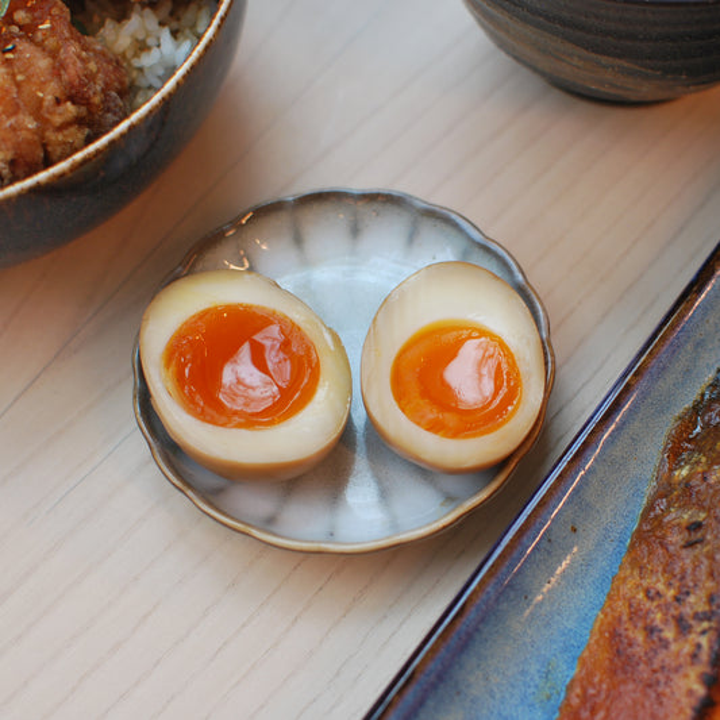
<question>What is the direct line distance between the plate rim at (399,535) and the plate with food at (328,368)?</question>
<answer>4.3 centimetres</answer>
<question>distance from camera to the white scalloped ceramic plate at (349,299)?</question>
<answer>31.2 centimetres</answer>
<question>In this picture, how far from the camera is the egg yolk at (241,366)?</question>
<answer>28.2 centimetres</answer>
